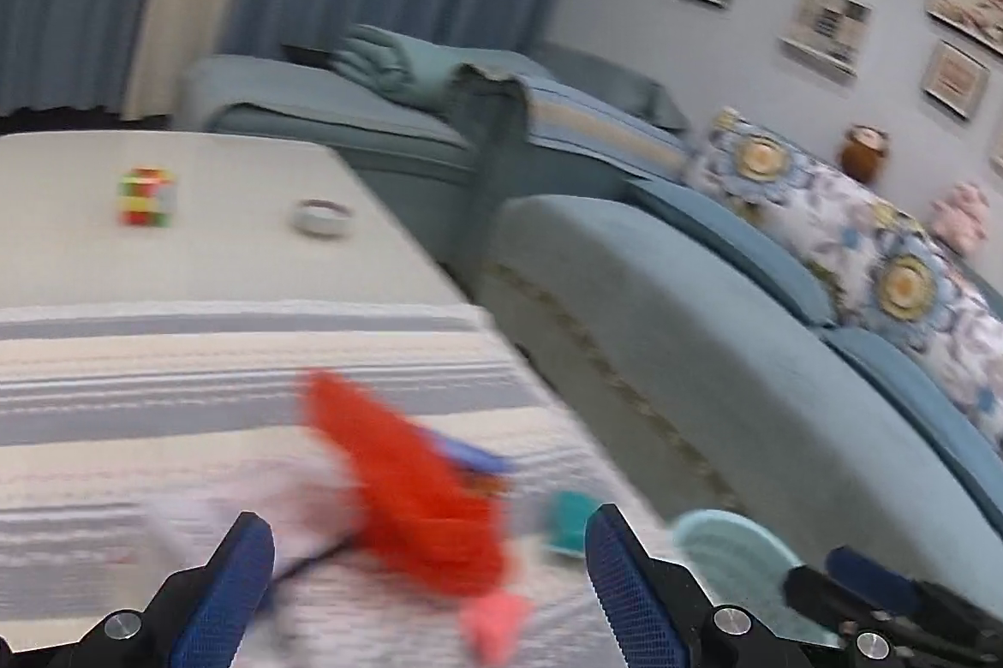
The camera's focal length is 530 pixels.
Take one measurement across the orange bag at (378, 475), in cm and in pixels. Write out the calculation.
Physical size ≈ 11.9 cm
Edges: (305, 405), (496, 587)
Size in pixels = √((496 − 305)² + (587 − 405)²) = 264 px
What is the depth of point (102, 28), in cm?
139.8
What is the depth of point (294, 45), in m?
1.592
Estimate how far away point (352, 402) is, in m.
0.212
